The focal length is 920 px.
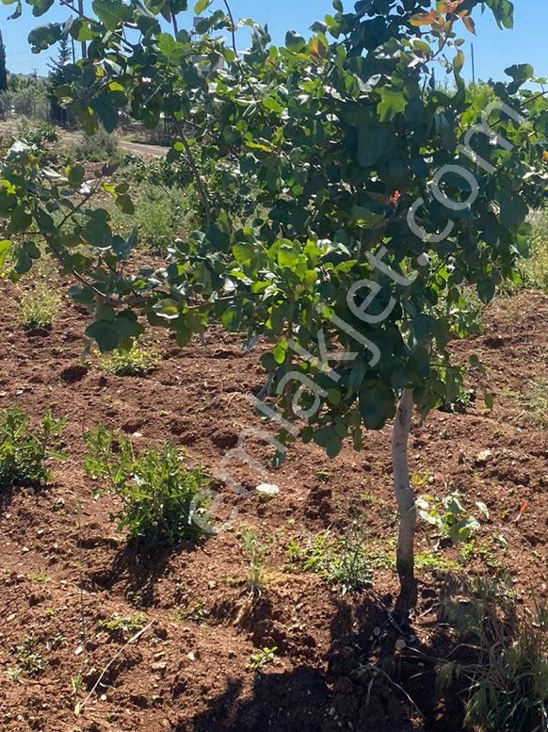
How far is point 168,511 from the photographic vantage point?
390 centimetres

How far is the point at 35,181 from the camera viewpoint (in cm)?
262

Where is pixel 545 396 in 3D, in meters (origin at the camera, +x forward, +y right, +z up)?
(5.56, 1.68, -0.19)

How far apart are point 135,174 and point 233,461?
153 cm

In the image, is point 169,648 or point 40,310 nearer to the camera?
point 169,648

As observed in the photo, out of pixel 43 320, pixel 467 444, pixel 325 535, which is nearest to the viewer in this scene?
pixel 325 535

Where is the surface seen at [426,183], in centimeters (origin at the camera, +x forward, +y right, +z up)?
(258, 43, 52)

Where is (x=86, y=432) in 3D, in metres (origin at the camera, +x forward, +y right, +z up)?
(5.20, -1.01, -0.36)

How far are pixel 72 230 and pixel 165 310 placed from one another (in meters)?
0.36

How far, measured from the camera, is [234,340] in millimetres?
7077

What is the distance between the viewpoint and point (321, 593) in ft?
11.4

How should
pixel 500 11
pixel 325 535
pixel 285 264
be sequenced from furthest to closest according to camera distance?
pixel 325 535 → pixel 500 11 → pixel 285 264

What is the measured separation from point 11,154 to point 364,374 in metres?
1.14

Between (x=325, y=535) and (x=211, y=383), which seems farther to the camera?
(x=211, y=383)

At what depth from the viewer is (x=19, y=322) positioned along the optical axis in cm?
764

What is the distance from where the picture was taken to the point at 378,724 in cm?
283

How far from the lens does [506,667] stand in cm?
285

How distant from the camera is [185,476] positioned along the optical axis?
4.00 meters

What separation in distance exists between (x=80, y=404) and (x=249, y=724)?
314 centimetres

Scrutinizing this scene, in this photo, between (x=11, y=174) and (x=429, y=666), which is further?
(x=429, y=666)

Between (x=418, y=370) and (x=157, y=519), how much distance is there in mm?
1655

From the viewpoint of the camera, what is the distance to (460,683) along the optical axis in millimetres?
2985

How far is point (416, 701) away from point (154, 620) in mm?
993
